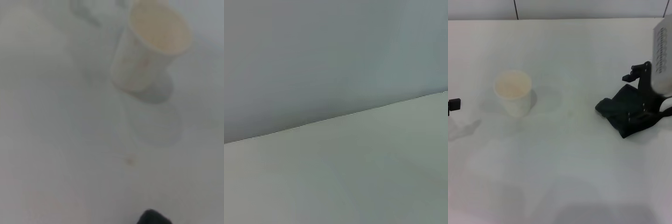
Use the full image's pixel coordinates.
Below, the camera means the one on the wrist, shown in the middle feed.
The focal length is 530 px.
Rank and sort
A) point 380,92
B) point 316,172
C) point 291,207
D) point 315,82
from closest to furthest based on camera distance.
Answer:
point 291,207
point 316,172
point 315,82
point 380,92

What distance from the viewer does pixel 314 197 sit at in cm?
44.8

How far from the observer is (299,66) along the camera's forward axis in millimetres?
536

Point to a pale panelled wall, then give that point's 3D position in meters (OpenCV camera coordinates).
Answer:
[322, 26], at (-0.013, -0.083, 0.529)

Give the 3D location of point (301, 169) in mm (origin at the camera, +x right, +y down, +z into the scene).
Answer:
(-31, 52, 483)

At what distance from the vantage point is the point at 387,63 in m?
0.616

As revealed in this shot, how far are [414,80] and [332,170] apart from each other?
22.3 cm

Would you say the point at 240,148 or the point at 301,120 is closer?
the point at 240,148

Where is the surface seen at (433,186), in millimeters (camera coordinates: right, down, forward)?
(92, 71, 496)

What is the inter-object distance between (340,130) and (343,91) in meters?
0.054

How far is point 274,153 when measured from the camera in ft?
1.635

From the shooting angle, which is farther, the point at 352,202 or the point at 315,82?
the point at 315,82

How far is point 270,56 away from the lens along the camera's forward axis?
1.663ft

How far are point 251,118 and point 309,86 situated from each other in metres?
0.069

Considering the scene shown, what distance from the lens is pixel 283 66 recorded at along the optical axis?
52.3 cm

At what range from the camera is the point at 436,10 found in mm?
626

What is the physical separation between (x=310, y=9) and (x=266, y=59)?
0.062m

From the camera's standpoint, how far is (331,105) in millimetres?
591
